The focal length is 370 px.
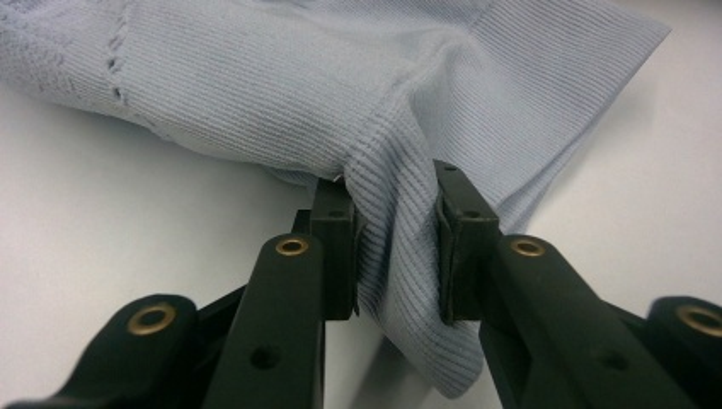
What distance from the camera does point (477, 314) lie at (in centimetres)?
8.2

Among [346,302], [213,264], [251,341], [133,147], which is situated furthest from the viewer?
[133,147]

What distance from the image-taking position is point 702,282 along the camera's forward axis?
112mm

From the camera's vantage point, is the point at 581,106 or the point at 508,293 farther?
the point at 581,106

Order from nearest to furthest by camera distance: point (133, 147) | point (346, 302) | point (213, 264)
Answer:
point (346, 302) < point (213, 264) < point (133, 147)

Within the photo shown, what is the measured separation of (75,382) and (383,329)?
0.07 m

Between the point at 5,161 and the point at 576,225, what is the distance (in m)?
0.20

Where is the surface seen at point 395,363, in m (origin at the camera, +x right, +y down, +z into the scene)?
(0.009, 0.043, 0.100)

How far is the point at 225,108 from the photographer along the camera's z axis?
90 millimetres

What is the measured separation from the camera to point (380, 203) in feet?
0.29

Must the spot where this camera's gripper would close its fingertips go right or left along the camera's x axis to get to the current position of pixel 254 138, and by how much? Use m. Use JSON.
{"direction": "left", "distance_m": 0.036}

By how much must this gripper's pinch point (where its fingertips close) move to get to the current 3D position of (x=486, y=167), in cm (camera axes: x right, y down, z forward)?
(3.0, -1.4, 0.6)

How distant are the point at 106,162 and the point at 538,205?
0.15 metres

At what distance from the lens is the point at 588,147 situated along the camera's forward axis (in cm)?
13.3

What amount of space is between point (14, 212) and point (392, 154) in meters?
0.13

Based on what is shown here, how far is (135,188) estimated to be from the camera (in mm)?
126

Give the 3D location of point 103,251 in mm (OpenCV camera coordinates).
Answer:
(-81, 15, 114)

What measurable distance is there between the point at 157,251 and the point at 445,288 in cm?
8.9

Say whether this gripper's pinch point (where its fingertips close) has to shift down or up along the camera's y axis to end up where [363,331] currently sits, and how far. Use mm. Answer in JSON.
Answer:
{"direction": "down", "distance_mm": 33}

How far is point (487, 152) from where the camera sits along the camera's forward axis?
0.12m

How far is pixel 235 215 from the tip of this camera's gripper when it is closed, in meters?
0.05

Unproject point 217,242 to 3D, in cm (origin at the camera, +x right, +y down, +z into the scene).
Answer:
(-4.5, 1.2, 11.7)

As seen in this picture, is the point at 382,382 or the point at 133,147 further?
the point at 133,147

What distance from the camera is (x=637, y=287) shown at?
0.364ft

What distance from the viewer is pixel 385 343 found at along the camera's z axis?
0.10 meters

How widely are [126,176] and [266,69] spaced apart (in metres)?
0.07

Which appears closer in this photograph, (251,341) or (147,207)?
(251,341)
